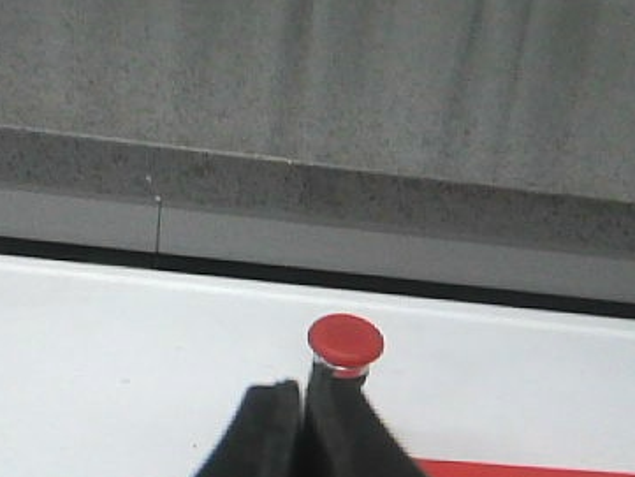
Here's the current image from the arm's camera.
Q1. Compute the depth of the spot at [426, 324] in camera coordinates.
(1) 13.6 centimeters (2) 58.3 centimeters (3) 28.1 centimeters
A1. 2

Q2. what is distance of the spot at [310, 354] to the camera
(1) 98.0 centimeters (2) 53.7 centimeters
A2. 2

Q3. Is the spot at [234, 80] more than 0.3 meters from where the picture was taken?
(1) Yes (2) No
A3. 1

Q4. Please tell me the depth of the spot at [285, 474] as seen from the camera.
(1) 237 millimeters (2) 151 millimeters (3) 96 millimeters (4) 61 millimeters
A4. 3

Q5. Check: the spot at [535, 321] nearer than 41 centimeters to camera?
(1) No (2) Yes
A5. 1

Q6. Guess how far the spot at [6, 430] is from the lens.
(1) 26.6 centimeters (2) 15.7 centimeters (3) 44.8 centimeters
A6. 3

